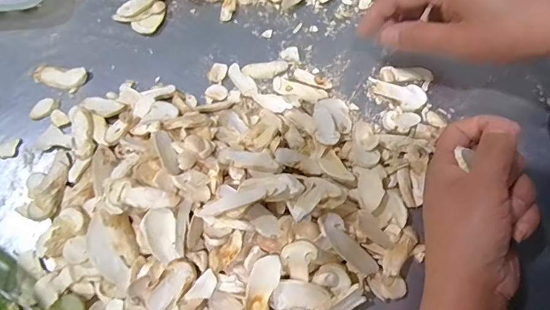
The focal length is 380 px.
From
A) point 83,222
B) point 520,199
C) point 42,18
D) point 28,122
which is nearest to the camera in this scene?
point 520,199

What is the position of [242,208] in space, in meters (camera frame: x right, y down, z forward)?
(-0.022, 0.037, 0.266)

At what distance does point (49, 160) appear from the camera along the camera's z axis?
1.103 feet

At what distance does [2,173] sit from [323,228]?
28.3 centimetres

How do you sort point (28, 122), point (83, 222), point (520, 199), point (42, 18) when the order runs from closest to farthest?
point (520, 199), point (83, 222), point (28, 122), point (42, 18)

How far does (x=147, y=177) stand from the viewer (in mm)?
282

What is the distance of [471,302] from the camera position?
237mm

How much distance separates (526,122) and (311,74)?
7.89 inches

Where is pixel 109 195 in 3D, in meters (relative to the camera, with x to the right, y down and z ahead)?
(-0.117, 0.028, 0.270)

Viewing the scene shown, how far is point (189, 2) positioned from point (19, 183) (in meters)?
0.238

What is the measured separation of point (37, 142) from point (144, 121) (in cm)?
10.5

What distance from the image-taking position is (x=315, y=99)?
35.4 centimetres

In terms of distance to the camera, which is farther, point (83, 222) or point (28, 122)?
point (28, 122)

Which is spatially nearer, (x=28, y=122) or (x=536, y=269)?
(x=536, y=269)

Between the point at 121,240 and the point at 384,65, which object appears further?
the point at 384,65

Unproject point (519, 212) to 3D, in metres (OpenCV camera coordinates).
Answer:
(0.168, 0.040, 0.262)

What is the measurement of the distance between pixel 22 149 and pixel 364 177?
0.302m

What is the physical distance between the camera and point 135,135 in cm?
32.9

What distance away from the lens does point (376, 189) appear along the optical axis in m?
0.306

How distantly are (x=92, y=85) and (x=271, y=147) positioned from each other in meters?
0.189

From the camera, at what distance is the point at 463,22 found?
27.7cm

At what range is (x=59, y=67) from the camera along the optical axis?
0.366 meters

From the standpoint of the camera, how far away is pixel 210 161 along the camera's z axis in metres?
0.303
